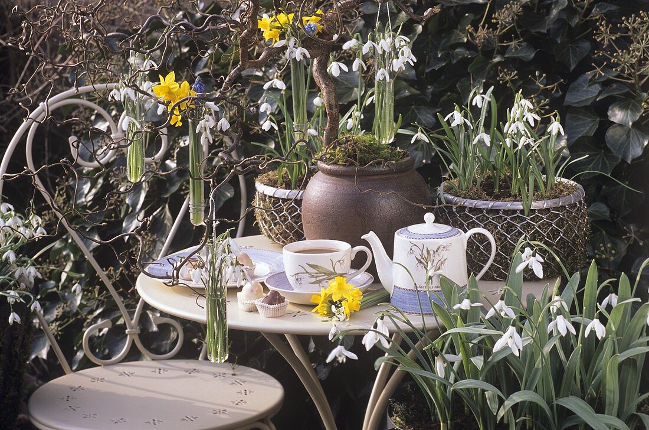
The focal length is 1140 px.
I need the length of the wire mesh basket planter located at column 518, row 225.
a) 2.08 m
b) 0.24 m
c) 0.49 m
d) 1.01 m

b)

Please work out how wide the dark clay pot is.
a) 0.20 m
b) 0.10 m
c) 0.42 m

a)

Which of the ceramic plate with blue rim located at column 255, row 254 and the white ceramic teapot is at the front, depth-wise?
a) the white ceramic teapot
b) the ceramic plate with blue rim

a)

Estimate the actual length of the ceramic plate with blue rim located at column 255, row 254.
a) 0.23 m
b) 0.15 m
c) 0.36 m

a)

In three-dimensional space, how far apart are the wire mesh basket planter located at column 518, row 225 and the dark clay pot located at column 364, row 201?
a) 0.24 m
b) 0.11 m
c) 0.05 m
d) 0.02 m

a)

